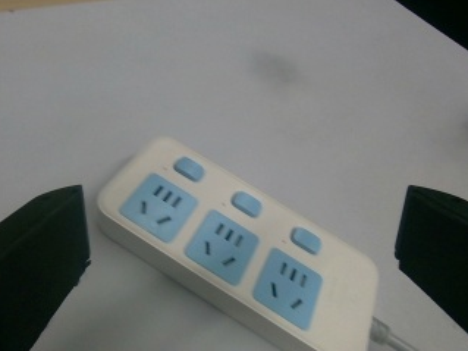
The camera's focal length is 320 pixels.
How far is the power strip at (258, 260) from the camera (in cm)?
17.9
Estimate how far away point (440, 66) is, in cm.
45.2
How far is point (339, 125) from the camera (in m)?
0.316
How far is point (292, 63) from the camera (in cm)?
35.6
